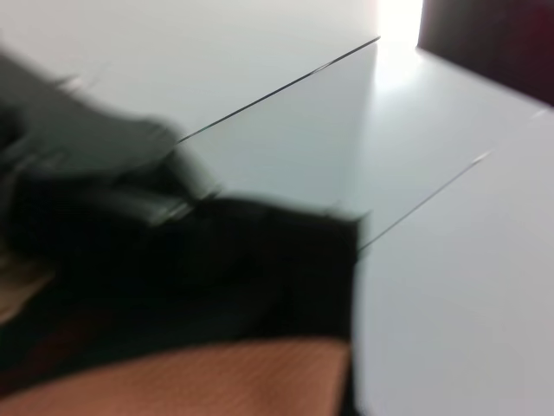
1. depth from camera for the surface at (289,152)
In centimeters, please.
82.1
2. For the surface at (434,398) and the surface at (454,221), which is farther from the camera?
surface at (454,221)
3. how far apart the surface at (325,152) and the surface at (466,239)
In centimeters, please.
25.6
